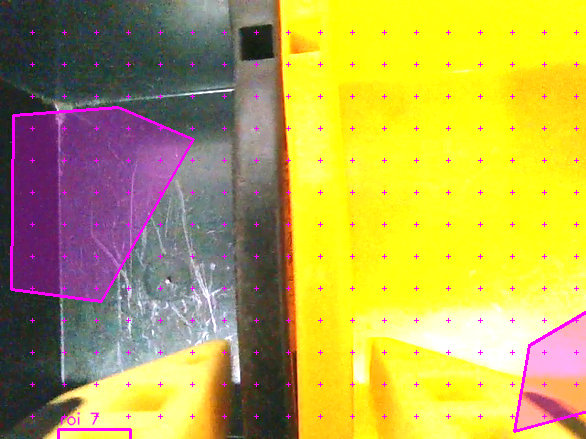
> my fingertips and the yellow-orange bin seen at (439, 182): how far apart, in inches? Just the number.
3.4
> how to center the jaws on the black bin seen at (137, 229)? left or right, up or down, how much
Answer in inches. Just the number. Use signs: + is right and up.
(-2.7, +0.2)
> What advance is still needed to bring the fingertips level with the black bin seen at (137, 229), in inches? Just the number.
2.6
